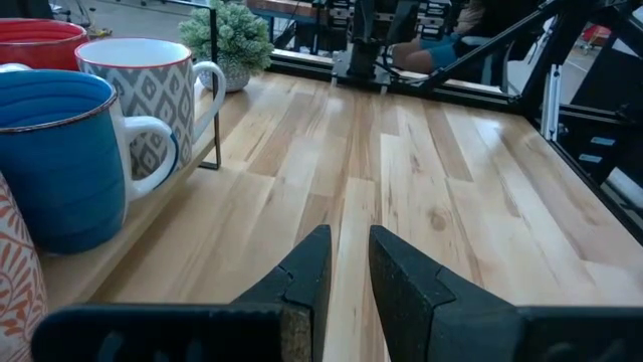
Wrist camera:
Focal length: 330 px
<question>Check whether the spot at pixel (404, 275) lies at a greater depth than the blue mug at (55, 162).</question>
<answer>No.</answer>
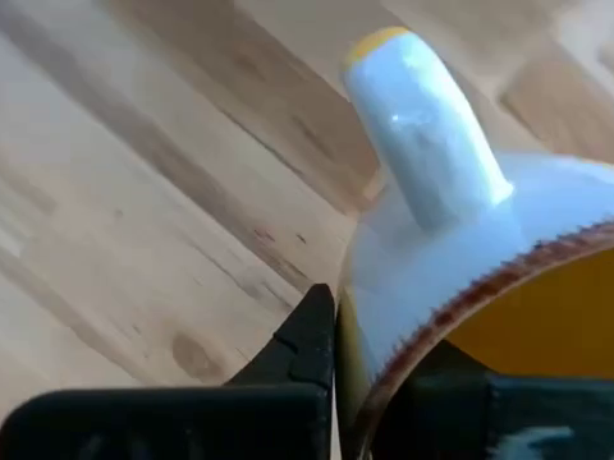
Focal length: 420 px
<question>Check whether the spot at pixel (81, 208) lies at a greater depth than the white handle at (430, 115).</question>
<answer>Yes.</answer>
